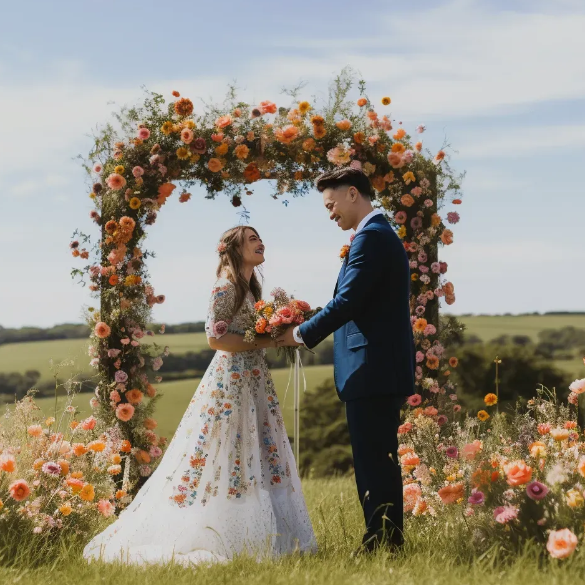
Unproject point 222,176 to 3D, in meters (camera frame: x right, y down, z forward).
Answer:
(-0.68, -1.11, 6.64)

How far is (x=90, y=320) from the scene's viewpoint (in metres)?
6.61

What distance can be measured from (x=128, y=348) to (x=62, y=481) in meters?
2.01

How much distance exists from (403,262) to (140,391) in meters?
3.27

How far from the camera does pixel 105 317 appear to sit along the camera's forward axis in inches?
258

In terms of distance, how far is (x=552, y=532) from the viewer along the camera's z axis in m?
3.56

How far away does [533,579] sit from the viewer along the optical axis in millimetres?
3419

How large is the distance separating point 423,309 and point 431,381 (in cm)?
71

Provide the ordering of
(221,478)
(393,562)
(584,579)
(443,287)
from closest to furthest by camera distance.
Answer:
(584,579) → (393,562) → (221,478) → (443,287)

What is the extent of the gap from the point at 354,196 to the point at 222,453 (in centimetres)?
195

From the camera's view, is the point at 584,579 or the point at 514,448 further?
the point at 514,448

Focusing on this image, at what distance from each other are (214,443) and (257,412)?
0.37 metres

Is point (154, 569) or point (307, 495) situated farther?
point (307, 495)

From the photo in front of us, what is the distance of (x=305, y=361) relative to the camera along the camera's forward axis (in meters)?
5.48

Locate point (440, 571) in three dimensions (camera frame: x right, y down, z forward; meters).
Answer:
(0.81, 1.53, 3.79)

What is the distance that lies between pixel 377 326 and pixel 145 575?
1.95 meters

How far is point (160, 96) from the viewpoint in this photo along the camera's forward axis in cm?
657

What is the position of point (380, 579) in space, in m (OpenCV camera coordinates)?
(0.46, 1.49, 3.60)

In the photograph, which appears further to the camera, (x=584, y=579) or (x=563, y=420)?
(x=563, y=420)

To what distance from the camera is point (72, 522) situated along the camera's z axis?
15.2 ft

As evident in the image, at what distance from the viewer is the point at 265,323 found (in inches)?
180

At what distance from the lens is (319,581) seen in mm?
3525

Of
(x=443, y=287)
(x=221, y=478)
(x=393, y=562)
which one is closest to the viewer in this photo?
(x=393, y=562)
